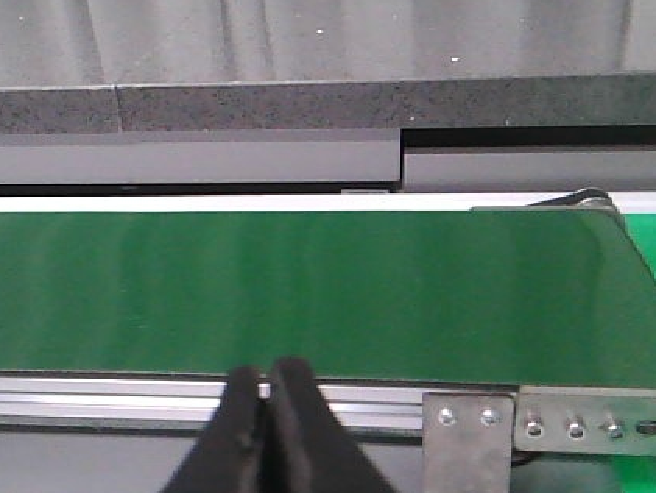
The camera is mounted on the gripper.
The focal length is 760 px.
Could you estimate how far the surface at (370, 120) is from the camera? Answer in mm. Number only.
584
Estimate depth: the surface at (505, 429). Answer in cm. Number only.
30.2
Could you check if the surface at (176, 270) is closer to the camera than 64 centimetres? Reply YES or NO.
YES
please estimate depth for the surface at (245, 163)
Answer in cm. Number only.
62.3
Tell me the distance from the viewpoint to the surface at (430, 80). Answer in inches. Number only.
22.3
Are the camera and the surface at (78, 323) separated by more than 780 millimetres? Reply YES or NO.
NO
